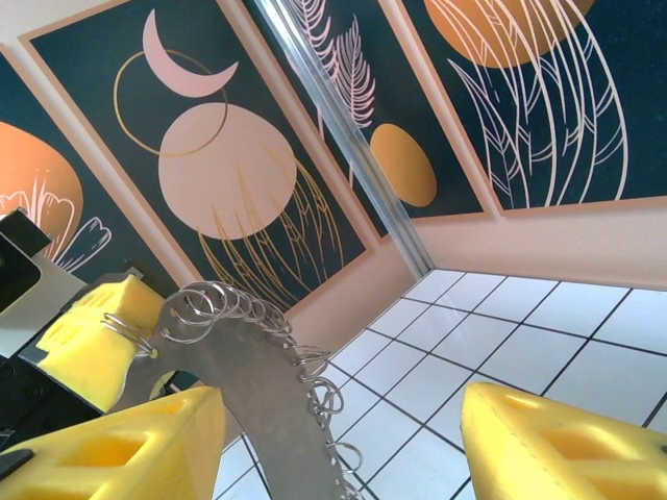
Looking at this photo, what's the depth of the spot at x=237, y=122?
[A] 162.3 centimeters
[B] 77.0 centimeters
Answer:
[B] 77.0 centimeters
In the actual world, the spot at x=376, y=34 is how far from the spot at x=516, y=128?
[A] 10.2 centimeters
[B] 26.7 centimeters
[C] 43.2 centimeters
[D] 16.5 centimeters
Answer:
[B] 26.7 centimeters
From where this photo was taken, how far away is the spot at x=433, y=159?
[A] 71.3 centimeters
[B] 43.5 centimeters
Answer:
[A] 71.3 centimeters
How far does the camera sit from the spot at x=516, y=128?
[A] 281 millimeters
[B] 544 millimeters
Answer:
[B] 544 millimeters
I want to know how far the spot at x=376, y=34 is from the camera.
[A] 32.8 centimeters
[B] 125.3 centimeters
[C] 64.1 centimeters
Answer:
[C] 64.1 centimeters
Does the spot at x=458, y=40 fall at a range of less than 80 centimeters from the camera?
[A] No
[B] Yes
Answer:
[B] Yes
